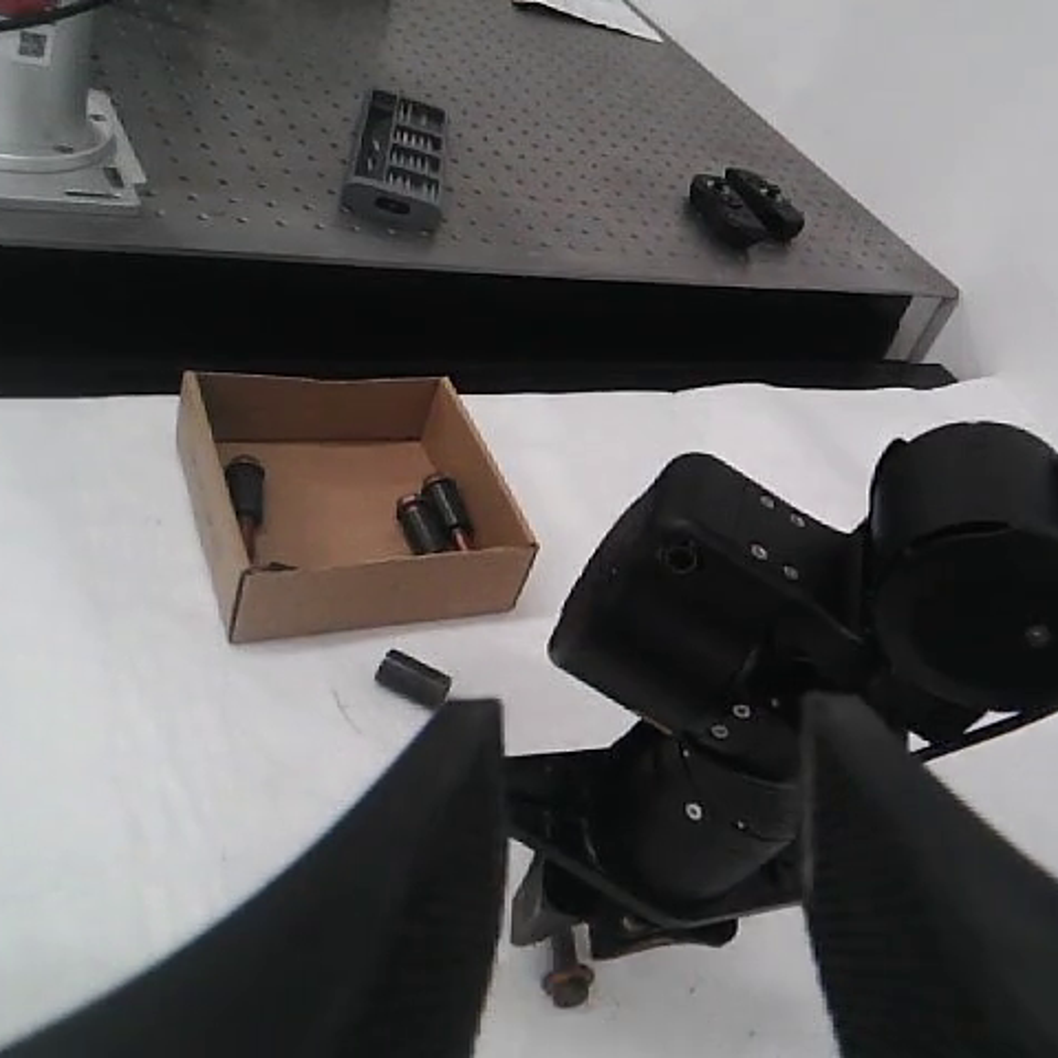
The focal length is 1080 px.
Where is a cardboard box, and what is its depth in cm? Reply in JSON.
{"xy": [384, 591], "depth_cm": 53.2}
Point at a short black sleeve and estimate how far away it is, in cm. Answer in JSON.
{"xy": [413, 682], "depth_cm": 52.2}
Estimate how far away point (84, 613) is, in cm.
50.2
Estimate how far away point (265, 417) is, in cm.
61.5
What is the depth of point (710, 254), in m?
0.917
